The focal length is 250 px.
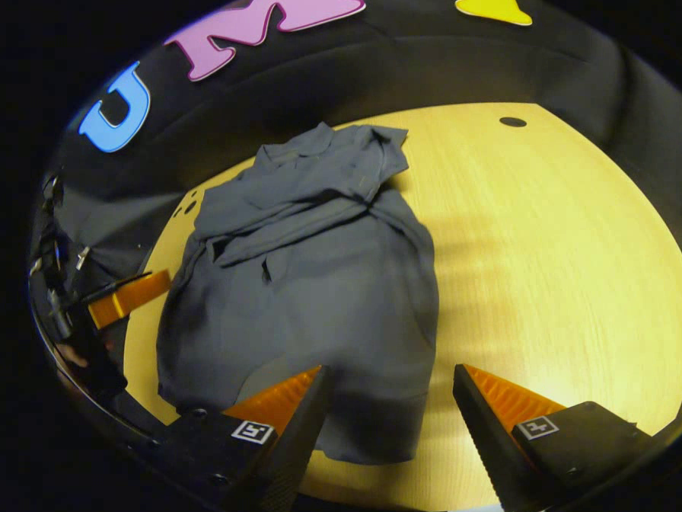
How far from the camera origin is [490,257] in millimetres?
201

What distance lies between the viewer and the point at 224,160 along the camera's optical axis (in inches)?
23.87

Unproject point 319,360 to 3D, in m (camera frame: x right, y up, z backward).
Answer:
(-0.023, -0.104, -0.201)

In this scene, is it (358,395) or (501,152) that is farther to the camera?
(501,152)

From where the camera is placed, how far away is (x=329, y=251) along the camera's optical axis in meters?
0.27

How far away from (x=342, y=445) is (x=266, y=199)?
398mm

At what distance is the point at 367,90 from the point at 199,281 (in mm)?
517

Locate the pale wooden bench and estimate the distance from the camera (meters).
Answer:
(566, 253), 0.164 meters

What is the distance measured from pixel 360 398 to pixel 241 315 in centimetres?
18.0

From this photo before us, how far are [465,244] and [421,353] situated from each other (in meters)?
0.13

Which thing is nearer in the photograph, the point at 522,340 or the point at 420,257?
the point at 522,340

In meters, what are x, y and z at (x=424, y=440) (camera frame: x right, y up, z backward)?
(0.057, -0.166, -0.133)

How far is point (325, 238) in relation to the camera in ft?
0.94

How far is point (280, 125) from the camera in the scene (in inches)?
19.70

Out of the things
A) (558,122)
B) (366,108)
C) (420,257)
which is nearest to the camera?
(420,257)

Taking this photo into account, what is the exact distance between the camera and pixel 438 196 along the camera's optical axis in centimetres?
27.2

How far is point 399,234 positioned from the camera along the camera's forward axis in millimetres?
245

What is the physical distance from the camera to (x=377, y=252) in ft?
0.80
